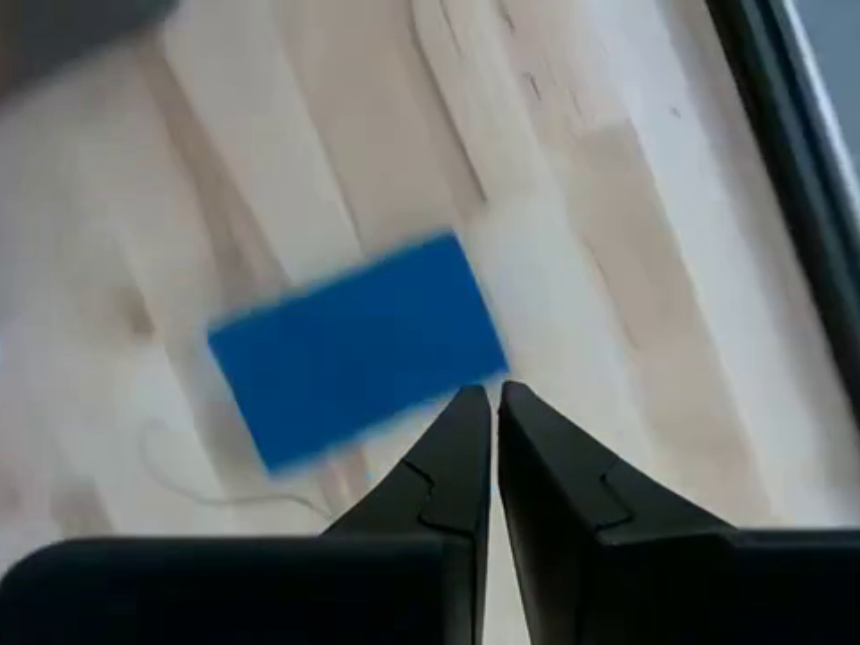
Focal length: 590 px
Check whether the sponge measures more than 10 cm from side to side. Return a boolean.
false
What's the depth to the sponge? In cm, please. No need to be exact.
24 cm
